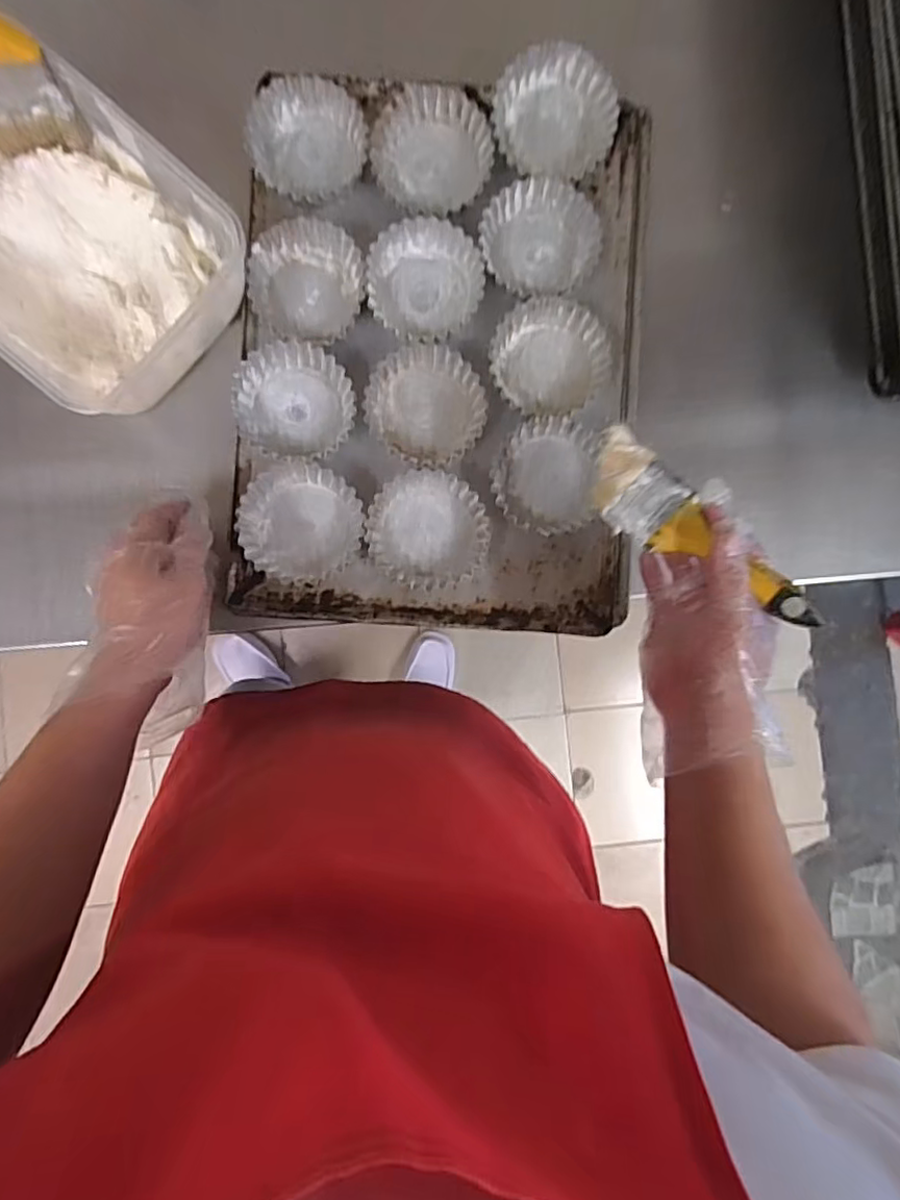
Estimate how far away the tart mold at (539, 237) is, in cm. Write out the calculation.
Endpoints: (479, 237), (601, 237)
Actual span ≈ 10.4 cm
Span in pixels = 601 - 479 = 122 px
Focal length ≈ 630 px
Distance = focal length * actual span / span in pixels = 630 * 10.4 / 122 = 53.7 cm
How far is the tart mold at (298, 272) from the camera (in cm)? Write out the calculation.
Endpoints: (303, 215), (303, 340)
Actual span ≈ 10.5 cm
Span in pixels = 340 - 215 = 125 px
Distance = focal length * actual span / span in pixels = 630 * 10.5 / 125 = 52.9 cm
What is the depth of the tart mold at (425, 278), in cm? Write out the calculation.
Endpoints: (424, 216), (424, 340)
Actual span ≈ 10.4 cm
Span in pixels = 340 - 216 = 124 px
Distance = focal length * actual span / span in pixels = 630 * 10.4 / 124 = 52.8 cm
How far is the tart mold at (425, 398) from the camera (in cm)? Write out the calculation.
Endpoints: (428, 343), (428, 467)
Actual span ≈ 10.5 cm
Span in pixels = 467 - 343 = 124 px
Distance = focal length * actual span / span in pixels = 630 * 10.5 / 124 = 53.3 cm
